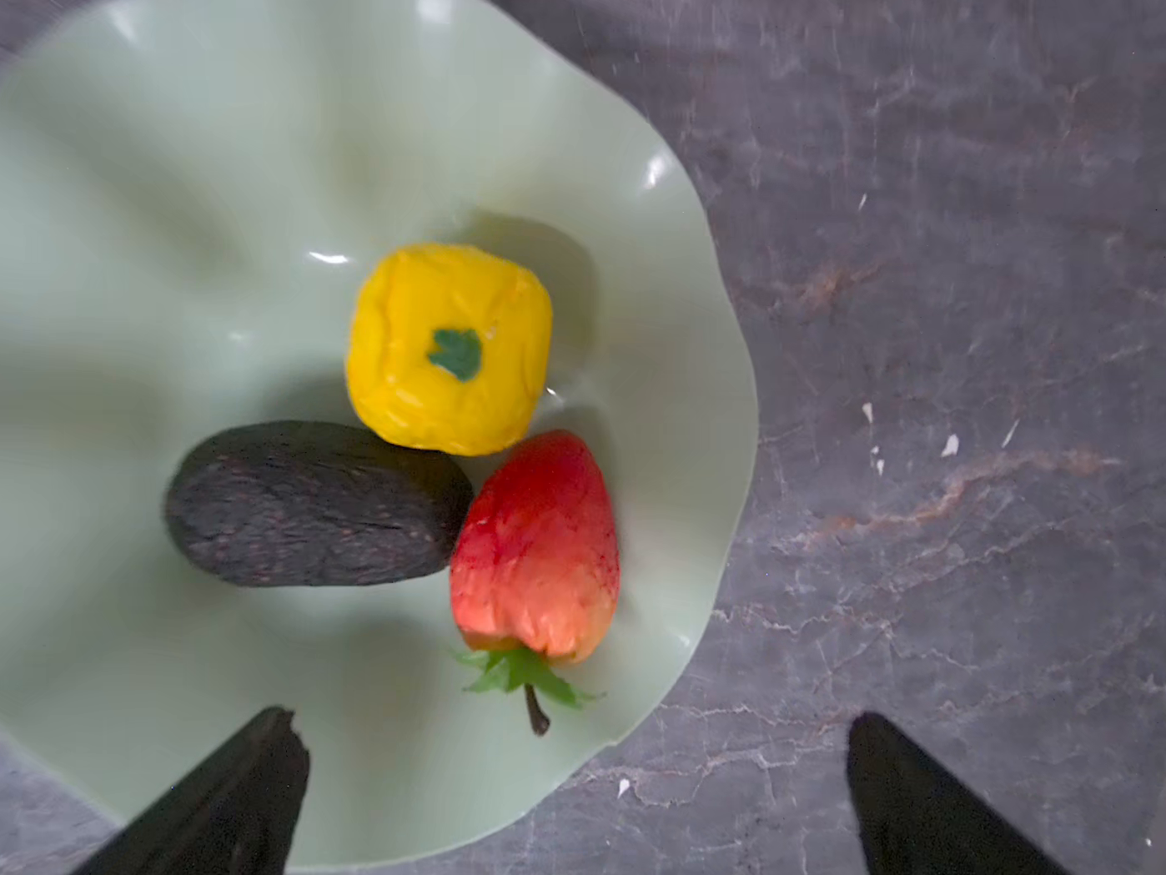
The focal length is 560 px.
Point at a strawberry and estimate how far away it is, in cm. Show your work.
Pixel: (535, 570)
Endpoints: (454, 554), (616, 602)
Size in the image = √((616 − 454)² + (602 − 554)²) = 169 px
Real size ≈ 4.8 cm
Depth = focal length × real size / size in the image = 560 × 4.8 / 169 = 15.9 cm
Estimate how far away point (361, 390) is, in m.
0.149
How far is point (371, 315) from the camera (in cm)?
14.8
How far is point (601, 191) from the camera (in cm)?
16.9
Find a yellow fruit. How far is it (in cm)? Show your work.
Pixel: (456, 314)
Endpoints: (352, 332), (546, 364)
Size in the image = √((546 − 352)² + (364 − 332)²) = 197 px
Real size ≈ 5.2 cm
Depth = focal length × real size / size in the image = 560 × 5.2 / 197 = 14.8 cm
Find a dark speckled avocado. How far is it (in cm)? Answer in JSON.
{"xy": [295, 505], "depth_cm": 16.0}
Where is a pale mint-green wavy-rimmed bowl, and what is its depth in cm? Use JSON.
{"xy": [145, 223], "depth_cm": 15.8}
